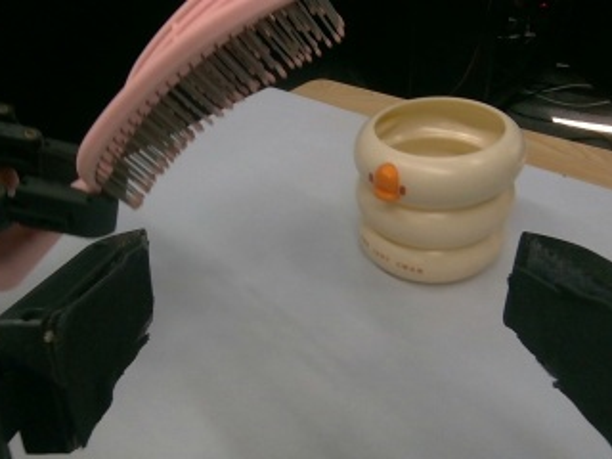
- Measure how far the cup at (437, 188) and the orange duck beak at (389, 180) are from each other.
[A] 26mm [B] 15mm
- [A] 26mm
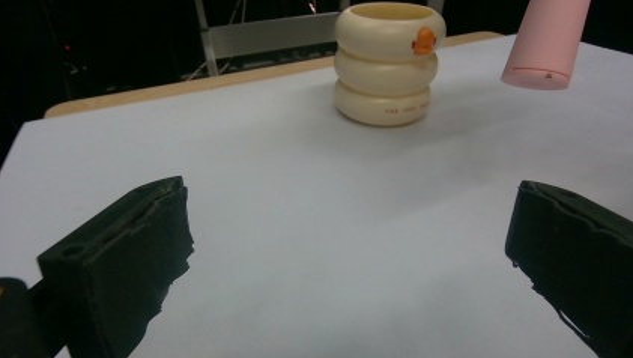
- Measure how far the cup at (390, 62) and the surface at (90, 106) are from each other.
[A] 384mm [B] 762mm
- [A] 384mm
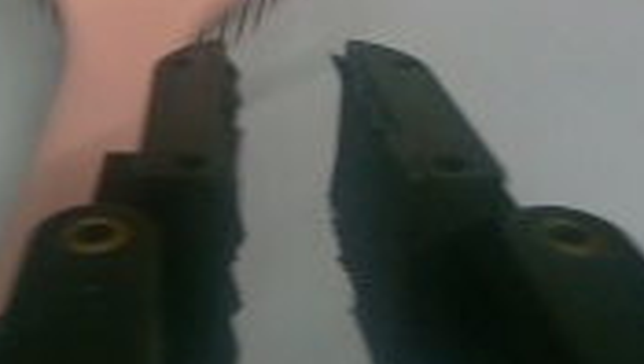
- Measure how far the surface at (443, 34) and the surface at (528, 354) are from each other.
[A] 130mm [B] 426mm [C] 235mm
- [A] 130mm
